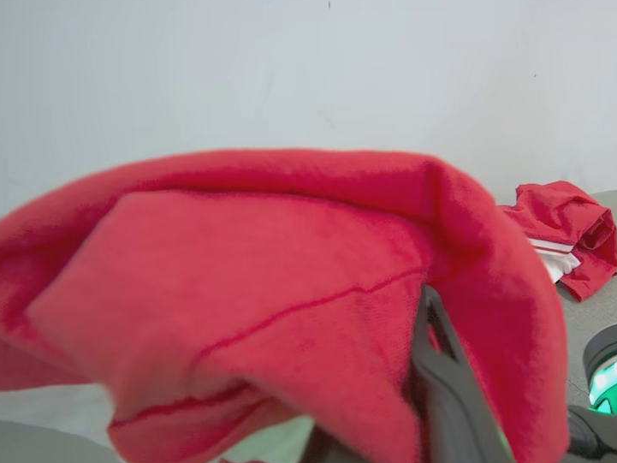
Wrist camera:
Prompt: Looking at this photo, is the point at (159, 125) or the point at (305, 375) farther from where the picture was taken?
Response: point at (159, 125)

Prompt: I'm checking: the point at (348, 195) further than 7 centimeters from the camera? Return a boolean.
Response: true

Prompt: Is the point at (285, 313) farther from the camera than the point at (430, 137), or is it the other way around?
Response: point at (430, 137)

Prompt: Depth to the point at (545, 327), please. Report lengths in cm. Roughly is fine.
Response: 8

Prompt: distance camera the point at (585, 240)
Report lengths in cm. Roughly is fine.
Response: 50

